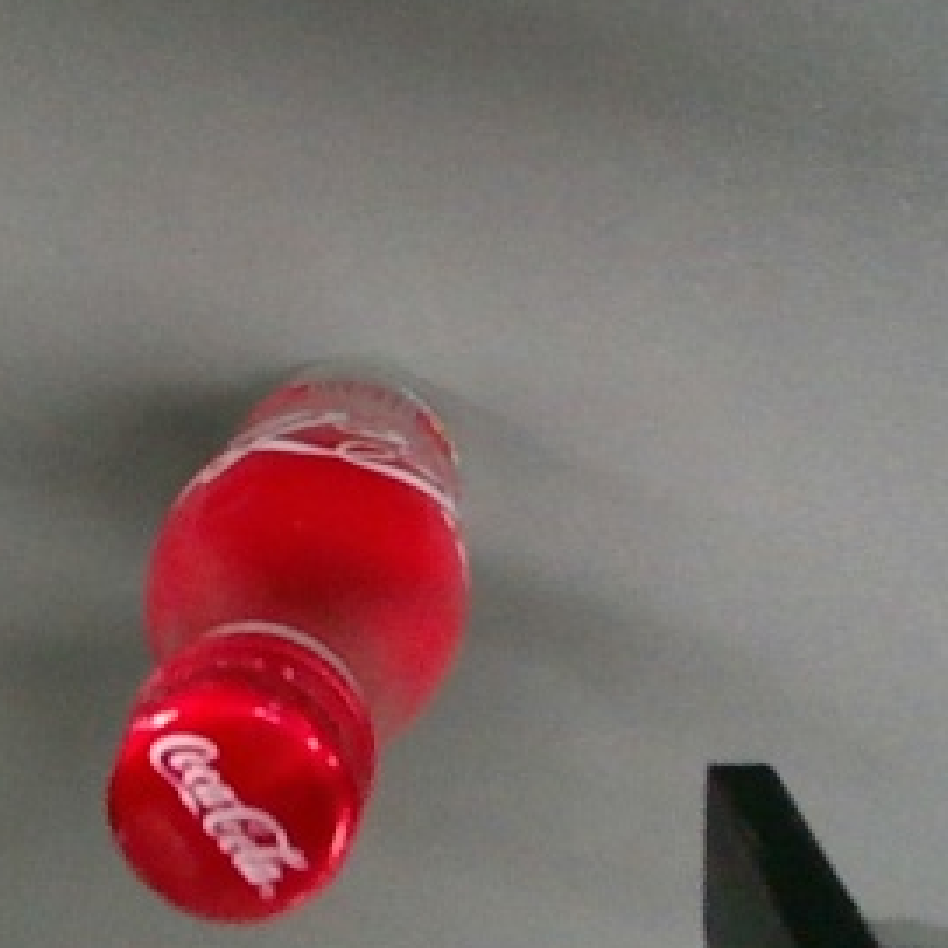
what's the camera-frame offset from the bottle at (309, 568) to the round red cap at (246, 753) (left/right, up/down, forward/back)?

Left 0.4 cm, down 1.0 cm and back 4.5 cm.

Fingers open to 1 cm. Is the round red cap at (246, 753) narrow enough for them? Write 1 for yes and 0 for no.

0

